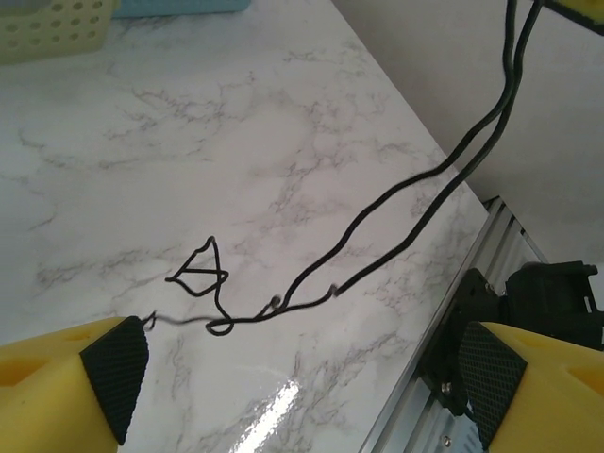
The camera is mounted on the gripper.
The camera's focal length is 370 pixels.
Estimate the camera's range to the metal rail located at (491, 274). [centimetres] 53.8 cm
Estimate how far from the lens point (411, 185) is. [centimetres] 51.5 cm
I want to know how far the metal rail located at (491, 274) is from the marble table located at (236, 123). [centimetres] 42.0 cm
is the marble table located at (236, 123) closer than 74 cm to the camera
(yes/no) yes
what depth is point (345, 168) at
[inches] 17.8 in
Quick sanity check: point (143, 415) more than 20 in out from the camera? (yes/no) no
